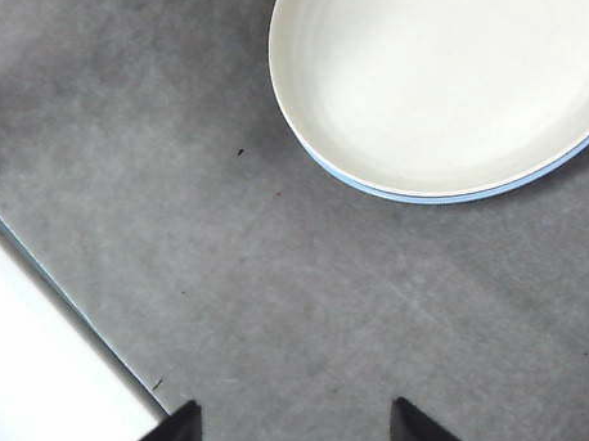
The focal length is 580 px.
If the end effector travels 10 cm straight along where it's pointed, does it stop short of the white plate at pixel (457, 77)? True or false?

true

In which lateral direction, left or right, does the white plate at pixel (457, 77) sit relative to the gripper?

right

